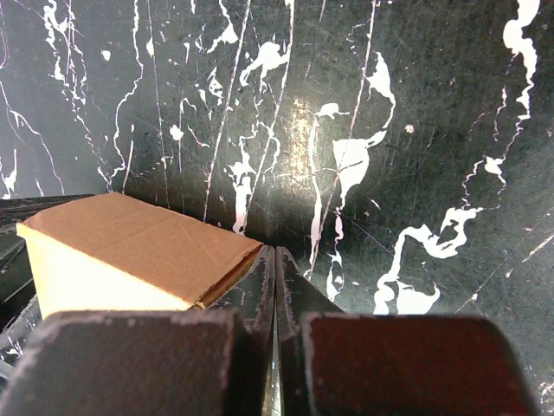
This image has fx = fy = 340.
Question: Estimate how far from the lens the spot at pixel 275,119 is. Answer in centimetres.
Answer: about 13.1 cm

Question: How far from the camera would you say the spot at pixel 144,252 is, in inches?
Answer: about 5.1 in

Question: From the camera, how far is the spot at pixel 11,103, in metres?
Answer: about 0.194 m

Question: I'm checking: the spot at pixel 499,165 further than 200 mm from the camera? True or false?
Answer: false

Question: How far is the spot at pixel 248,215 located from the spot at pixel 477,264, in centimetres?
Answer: about 9.2 cm

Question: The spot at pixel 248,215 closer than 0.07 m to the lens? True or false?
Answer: false

